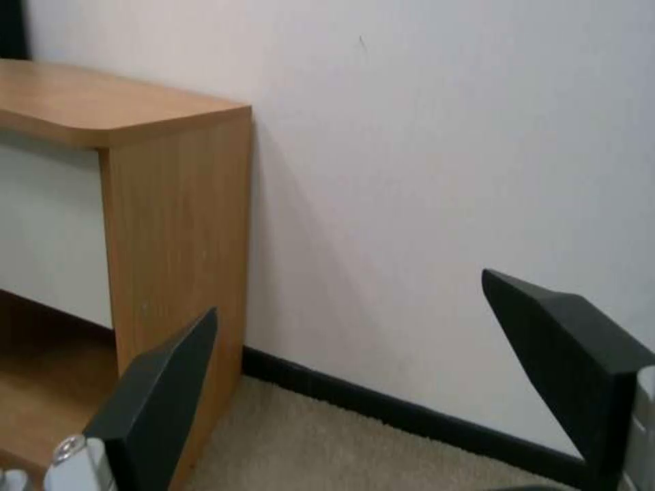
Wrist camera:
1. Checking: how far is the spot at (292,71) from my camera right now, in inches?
21.9
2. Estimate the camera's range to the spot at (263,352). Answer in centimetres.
72.4
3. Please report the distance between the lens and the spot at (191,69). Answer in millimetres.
592
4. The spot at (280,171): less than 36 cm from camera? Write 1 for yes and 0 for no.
0
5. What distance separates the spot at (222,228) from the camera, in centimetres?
54.1
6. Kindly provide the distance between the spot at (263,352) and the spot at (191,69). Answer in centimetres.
44.6
